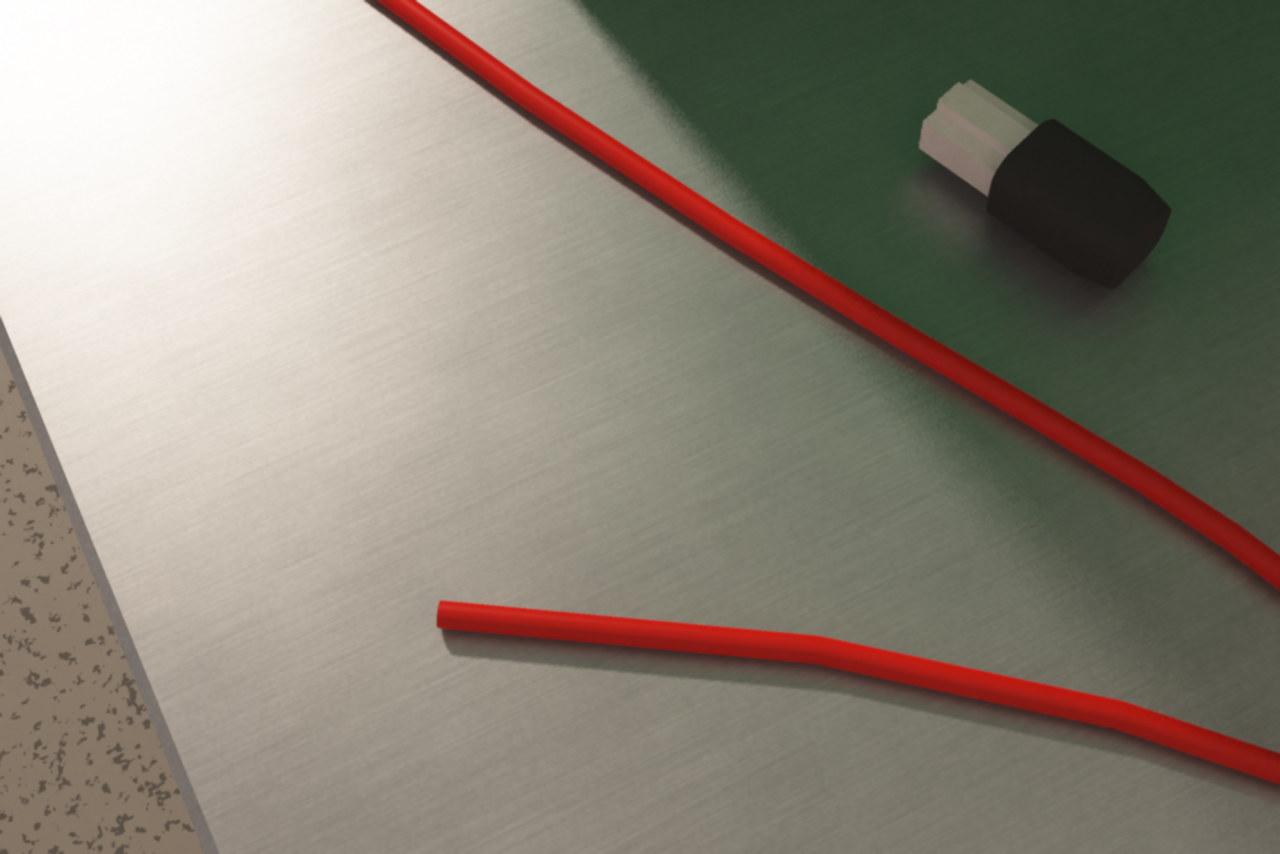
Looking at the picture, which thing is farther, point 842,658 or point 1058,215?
point 1058,215

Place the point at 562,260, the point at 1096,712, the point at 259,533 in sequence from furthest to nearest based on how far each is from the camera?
the point at 562,260 > the point at 259,533 > the point at 1096,712

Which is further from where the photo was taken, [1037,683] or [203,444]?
[203,444]

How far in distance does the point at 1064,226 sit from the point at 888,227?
1.12 inches

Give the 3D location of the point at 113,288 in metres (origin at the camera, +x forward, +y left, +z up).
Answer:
(0.286, 0.083, 0.022)

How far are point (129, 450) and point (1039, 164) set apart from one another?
143mm

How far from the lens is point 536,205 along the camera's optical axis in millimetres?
292

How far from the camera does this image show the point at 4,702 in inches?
42.80

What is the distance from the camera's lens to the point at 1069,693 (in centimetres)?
24.5

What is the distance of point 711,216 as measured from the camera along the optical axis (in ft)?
0.935

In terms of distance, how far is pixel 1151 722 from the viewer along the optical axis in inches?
9.55

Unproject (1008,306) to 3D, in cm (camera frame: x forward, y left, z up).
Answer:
(28.0, -5.7, 1.8)

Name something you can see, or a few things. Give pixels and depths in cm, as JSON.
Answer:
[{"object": "plug", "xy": [1048, 184], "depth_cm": 27.3}]

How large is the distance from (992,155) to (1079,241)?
2.0cm

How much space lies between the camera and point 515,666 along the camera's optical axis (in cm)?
25.3

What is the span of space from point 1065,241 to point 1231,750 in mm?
79

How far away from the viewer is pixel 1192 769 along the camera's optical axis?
0.243m

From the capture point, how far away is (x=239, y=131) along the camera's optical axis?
0.986 ft
